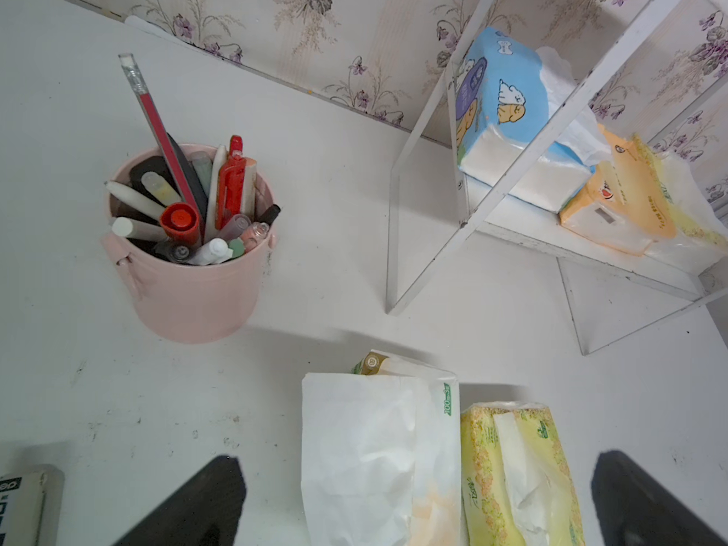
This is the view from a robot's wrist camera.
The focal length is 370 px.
Operator: How far off is the pen cup located at (186, 290) from whoever took this picture? I need it in cm.
Robot: 25.2 cm
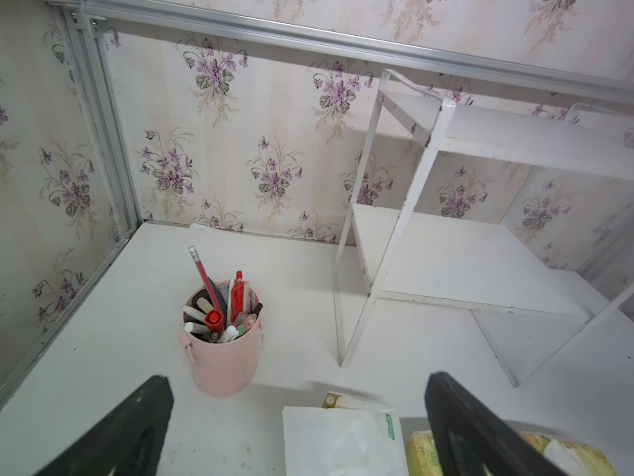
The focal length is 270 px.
Operator: How far off is the white pack located at (340, 440) from whoever took this picture? I need it in cm.
Robot: 29.5 cm
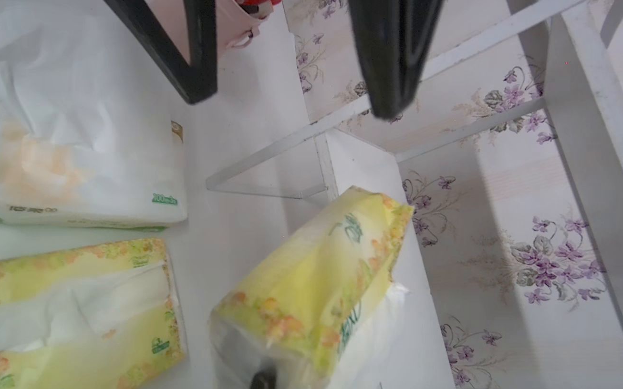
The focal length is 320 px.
Operator: How far off is the surface at (152, 341) from whoever took this picture? I need it in cm.
Robot: 22.2 cm
